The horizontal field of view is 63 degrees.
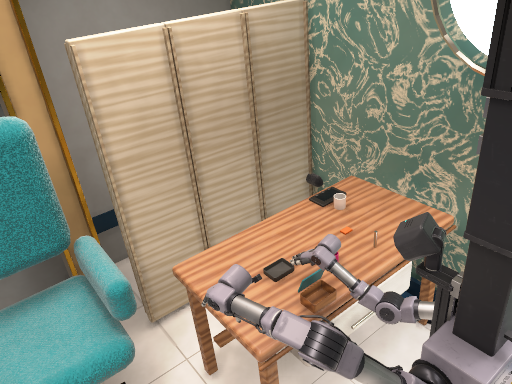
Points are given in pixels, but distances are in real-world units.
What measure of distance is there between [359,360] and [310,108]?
216.2 cm

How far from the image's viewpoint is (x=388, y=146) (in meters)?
2.48

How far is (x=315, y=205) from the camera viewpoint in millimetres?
2381

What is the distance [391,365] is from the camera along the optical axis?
230.6 cm

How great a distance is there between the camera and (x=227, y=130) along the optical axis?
8.379ft

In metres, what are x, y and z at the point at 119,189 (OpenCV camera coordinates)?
(-0.731, -0.013, 2.249)

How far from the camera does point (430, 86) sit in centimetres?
213.0

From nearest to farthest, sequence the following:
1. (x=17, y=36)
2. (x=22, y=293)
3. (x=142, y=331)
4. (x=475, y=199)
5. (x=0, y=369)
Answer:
(x=475, y=199) < (x=0, y=369) < (x=17, y=36) < (x=142, y=331) < (x=22, y=293)

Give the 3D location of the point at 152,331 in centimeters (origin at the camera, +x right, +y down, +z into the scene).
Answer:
(-66.0, 89.0, 267.9)

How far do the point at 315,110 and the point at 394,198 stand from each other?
0.86 m

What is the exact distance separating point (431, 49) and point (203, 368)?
209.1 cm

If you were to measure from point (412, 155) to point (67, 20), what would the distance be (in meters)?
2.20

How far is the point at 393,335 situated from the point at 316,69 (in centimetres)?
171.0

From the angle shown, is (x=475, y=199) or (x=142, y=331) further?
(x=142, y=331)

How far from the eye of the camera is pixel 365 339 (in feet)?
8.11

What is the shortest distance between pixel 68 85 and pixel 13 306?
1.39 m

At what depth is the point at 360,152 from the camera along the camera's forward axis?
268.0cm

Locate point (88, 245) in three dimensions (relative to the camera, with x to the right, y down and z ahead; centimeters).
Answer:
(-81.6, 26.1, 204.6)

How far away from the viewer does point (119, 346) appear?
179.5 centimetres

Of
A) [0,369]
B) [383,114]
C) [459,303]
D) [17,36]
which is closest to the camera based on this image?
[459,303]

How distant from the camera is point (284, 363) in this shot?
2.38 m

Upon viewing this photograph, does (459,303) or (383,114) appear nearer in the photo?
(459,303)
